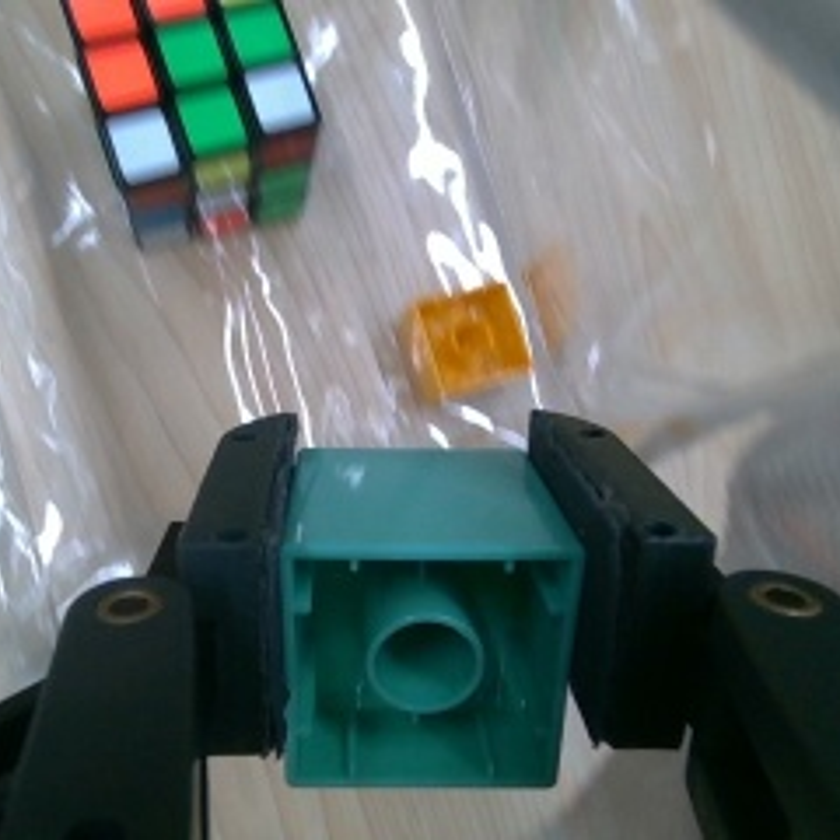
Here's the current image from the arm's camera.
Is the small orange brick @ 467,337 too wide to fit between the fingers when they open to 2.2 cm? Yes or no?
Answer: Yes
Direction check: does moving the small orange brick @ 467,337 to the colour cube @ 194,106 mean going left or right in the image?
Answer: Left
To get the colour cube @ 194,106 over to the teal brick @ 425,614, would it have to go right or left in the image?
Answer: Right
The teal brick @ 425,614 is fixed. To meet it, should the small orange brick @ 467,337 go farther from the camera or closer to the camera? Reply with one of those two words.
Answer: Closer
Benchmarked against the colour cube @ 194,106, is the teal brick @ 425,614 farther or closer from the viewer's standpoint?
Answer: Closer
